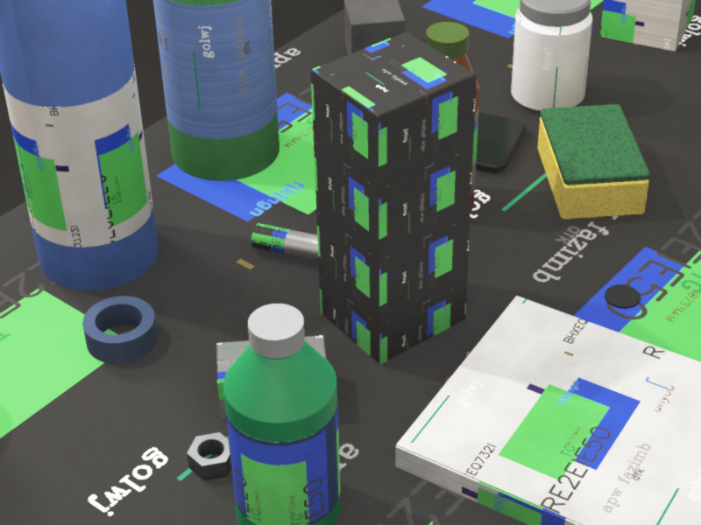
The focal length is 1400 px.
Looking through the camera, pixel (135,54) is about 2816 millimetres away.
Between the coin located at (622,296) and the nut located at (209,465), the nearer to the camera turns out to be the nut.
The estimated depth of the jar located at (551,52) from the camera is 1131 millimetres.
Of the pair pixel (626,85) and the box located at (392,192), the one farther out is pixel (626,85).
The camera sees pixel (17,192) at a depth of 2448 millimetres.
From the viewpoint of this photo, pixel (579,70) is 1151 millimetres away.
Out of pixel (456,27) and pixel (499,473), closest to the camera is pixel (499,473).
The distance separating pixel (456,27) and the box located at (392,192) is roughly 190 millimetres.
